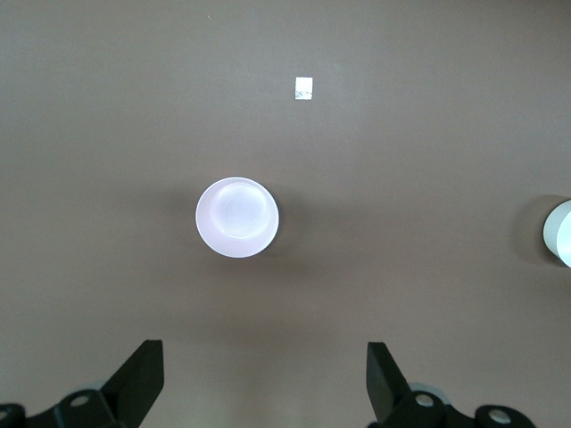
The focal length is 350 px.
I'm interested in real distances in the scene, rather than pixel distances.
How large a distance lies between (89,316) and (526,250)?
0.740m

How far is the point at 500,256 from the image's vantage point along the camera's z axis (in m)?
0.572

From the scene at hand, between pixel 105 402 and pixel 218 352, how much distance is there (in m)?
0.532

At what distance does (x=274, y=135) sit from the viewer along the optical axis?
51.3 cm

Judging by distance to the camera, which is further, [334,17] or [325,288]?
[325,288]

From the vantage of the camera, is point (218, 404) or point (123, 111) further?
point (218, 404)

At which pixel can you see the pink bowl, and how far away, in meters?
(238, 217), 0.538 meters

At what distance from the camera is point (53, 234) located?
54.0 centimetres

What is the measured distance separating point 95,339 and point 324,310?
15.62 inches

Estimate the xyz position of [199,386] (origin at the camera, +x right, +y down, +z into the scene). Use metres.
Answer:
(-0.160, 0.304, 0.619)

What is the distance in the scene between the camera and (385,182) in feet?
1.754

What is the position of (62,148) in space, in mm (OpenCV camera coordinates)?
(-335, -103, 507)

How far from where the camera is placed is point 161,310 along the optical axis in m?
0.579

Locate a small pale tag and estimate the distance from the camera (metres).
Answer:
(303, 87), 0.496 metres

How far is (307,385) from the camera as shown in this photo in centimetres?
62.4

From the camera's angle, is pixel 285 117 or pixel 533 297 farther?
pixel 533 297

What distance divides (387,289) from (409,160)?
0.215 meters

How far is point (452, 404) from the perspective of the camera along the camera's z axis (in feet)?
2.111

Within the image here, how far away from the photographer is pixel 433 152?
0.525 meters
